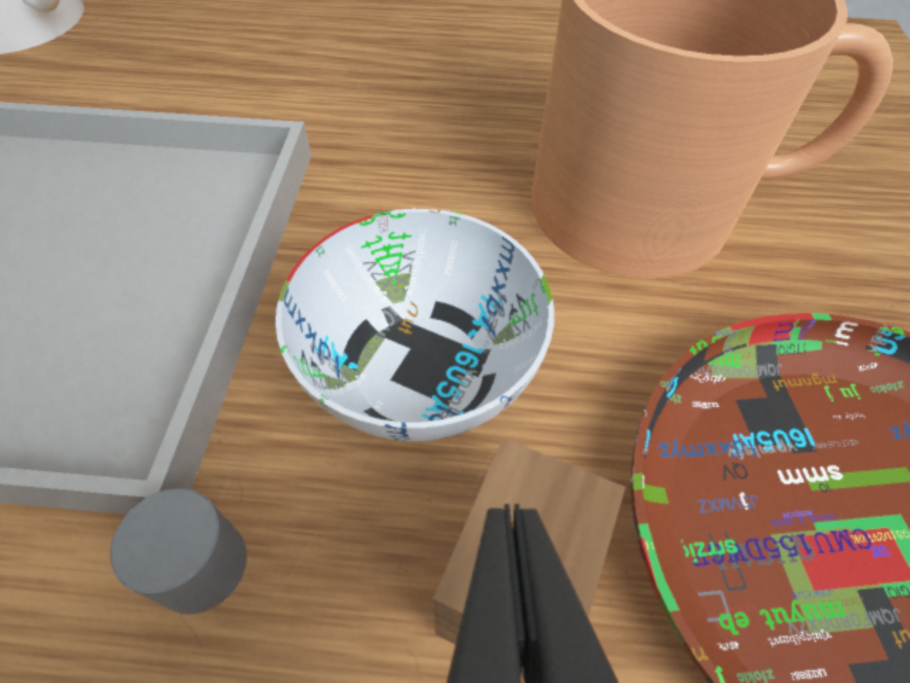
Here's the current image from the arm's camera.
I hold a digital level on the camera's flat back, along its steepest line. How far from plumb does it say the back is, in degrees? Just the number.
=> 55
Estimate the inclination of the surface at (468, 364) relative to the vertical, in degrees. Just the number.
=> 90
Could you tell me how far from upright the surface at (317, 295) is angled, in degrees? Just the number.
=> 21
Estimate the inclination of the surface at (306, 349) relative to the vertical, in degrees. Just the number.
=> 24
